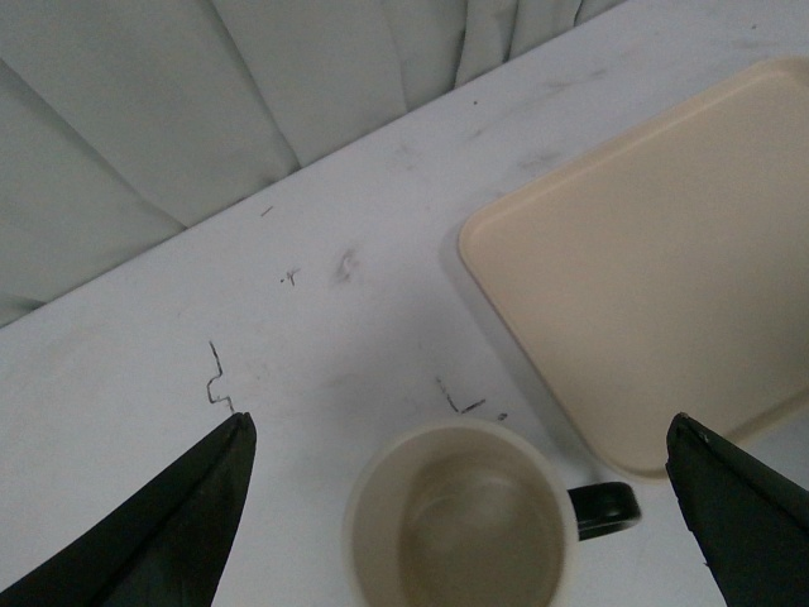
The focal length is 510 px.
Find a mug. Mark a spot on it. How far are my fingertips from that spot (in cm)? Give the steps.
Where the fingertips would meet: at (448, 417), depth: about 10.2 cm
Mug: at (463, 531), depth: about 27.8 cm
Forward = object depth - fingertip depth = 27.8 - 10.2 = 17.6 cm
Right of the fingertips: about 2.4 cm
Down from the fingertips: about 10.1 cm
Distance = sqrt(forward^2 + right^2 + down^2) = sqrt(17.6^2 + 2.4^2 + 10.1^2) = 20.4 cm
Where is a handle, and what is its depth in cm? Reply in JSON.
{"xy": [606, 506], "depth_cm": 20.6}
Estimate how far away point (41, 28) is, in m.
0.27
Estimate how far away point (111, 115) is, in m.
0.32
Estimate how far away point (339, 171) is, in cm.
44.1
